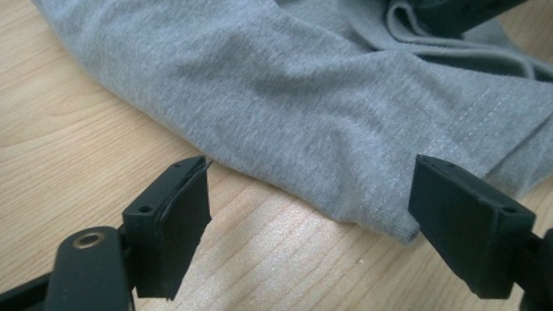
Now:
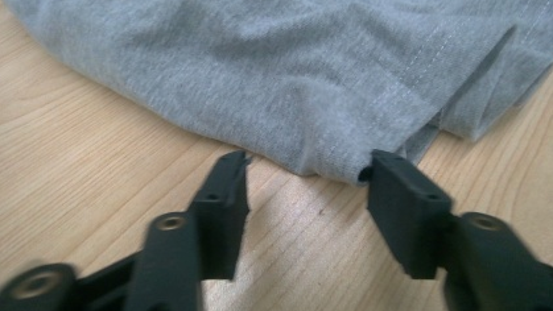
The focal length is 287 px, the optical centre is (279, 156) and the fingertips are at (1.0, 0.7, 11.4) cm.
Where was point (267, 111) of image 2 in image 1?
[305, 151]
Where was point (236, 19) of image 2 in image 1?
[282, 56]
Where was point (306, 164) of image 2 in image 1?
[346, 213]
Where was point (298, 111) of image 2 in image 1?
[338, 154]
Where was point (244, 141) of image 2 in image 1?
[282, 182]
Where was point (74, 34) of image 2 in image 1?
[116, 59]
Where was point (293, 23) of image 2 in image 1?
[340, 65]
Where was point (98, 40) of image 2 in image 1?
[141, 67]
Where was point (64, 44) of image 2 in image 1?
[103, 66]
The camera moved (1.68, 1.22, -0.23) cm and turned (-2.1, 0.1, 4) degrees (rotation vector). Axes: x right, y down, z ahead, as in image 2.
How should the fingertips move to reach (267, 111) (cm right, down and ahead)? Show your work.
Match in image 1: (305, 151)
Lens distortion: small
With the camera's turn undone = (305, 151) rotated by (2.1, -0.1, -4) degrees = (304, 139)
Shift in x = 304 − 267 = 37 px
Pixels from centre = 304 − 279 = 25 px
Depth = (focal length × move right − pixels from centre × move ahead) ÷ shift = (287 × 1.68 − 25 × (-0.23)) ÷ 37 = (482.16 − (-5.75)) ÷ 37 = 487.91 ÷ 37 = 13.2 cm
Right of the camera = (x − centre x) × depth ÷ focal length = (267 − 279) × 13.2 ÷ 287 = -0.6 cm
Down from the camera = (y − centre y) × depth ÷ focal length = (111 − 156) × 13.2 ÷ 287 = -2.1 cm
Offset = (right, down, depth) − fingertips = (-0.6, -2.1, 13.2) − (1.0, 0.7, 11.4) = (-1.6, -2.8, 1.8) cm
Would closing now pinch that exact spot? no
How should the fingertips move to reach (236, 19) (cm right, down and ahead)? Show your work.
Match in image 1: (282, 56)
Lens distortion: small
With the camera's turn undone = (282, 56) rotated by (2.1, -0.1, -4) degrees = (274, 44)
Shift in x = 274 − 236 = 38 px
Pixels from centre = 274 − 279 = -5 px
Depth = (focal length × move right − pixels from centre × move ahead) ÷ shift = (287 × 1.68 − (-5) × (-0.23)) ÷ 38 = (482.16 − 1.15) ÷ 38 = 481.01 ÷ 38 = 12.7 cm
Right of the camera = (x − centre x) × depth ÷ focal length = (236 − 279) × 12.7 ÷ 287 = -1.9 cm
Down from the camera = (y − centre y) × depth ÷ focal length = (19 − 156) × 12.7 ÷ 287 = -6.1 cm
Offset = (right, down, depth) − fingertips = (-1.9, -6.1, 12.7) − (1.0, 0.7, 11.4) = (-2.9, -6.8, 1.3) cm
Would closing now pinch that exact spot? no
